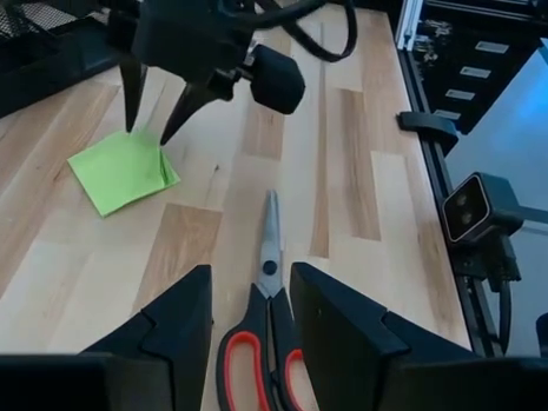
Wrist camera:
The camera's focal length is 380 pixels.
* **forward reach from the jaw tips to the scissors:** 0.136 meters
* **the scissors in-plane fingertip correction:** Right: 0.023 meters / down: 0.091 meters
